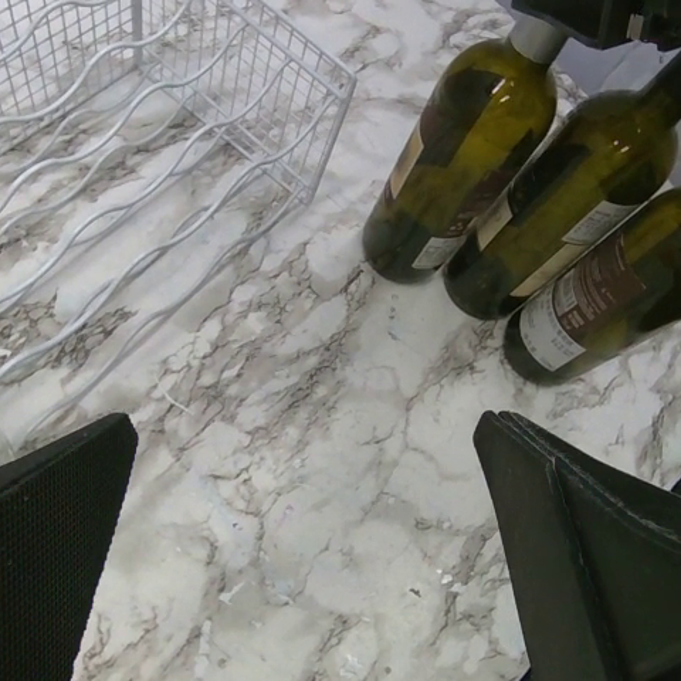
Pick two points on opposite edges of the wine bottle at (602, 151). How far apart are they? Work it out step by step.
Actual span ≈ 6.9 cm
Endpoints: (569, 118), (649, 198)
Apparent span = sqrt((649 - 569)^2 + (198 - 118)^2) = 113 px
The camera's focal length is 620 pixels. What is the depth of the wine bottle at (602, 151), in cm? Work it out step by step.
Distance from the camera = focal length * actual span / apparent span = 620 * 6.9 / 113 = 37.9 cm
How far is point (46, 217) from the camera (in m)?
0.462
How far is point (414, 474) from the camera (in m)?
0.463
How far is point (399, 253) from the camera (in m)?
0.486
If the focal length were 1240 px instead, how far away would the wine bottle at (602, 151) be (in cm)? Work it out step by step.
Distance from the camera = focal length * actual span / apparent span = 1240 * 6.9 / 113 = 75.7 cm
